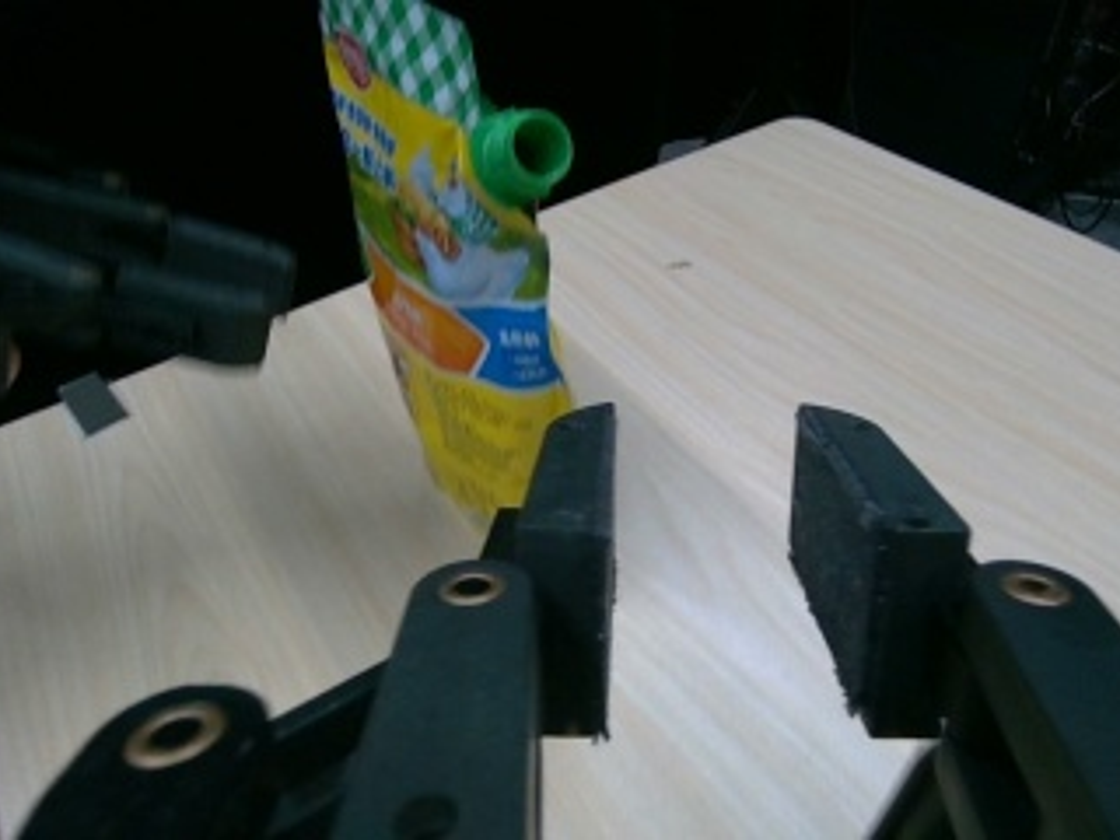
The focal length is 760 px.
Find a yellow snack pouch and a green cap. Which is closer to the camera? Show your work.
Yellow snack pouch: pixel (456, 166), depth ≈ 19.9 cm
Green cap: pixel (519, 138), depth ≈ 17.5 cm
Comparison: 17.5 < 19.9
Closer: green cap
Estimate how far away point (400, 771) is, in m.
0.049
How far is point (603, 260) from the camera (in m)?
0.472
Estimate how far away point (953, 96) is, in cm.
140.4
